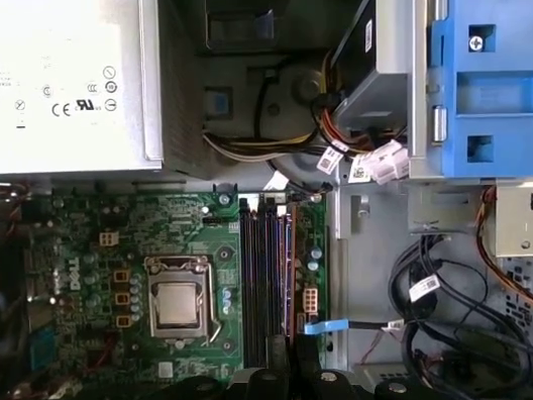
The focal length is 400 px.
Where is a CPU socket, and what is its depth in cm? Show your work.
Location: (181, 279)
Opposite edges: (179, 256), (186, 339)
Apparent span = sqrt((186 - 179)**2 + (339 - 256)**2) = 83 px
Actual span ~ 6.7 cm
Depth = focal length * actual span / apparent span = 400 * 6.7 / 83 = 32.3 cm
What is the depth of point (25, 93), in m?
0.169
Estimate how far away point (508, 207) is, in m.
0.170
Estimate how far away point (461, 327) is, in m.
0.328
